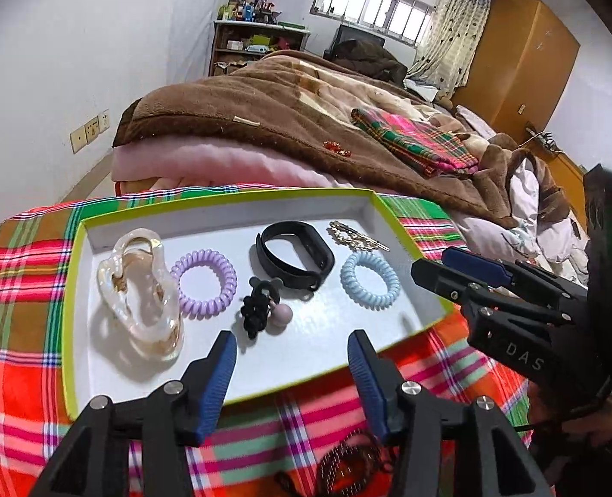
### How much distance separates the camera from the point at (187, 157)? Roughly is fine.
33 centimetres.

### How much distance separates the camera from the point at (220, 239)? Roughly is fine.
21 centimetres.

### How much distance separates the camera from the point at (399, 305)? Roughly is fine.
22 centimetres.

